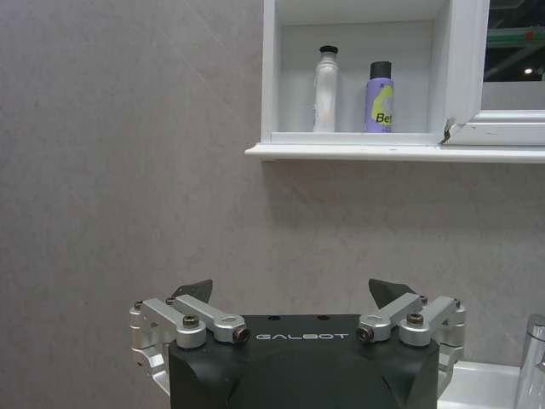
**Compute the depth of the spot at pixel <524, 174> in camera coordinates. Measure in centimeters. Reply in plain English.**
56.7 cm, roughly.

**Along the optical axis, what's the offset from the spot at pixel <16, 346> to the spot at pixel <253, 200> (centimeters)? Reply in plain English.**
-11.0 cm.

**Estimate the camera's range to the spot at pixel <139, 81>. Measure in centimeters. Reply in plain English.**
Estimated at 65.9 cm.

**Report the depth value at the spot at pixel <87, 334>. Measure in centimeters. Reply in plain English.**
Its depth is about 72.9 cm.

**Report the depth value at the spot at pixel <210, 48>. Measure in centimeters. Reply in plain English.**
About 63.6 cm from the camera.

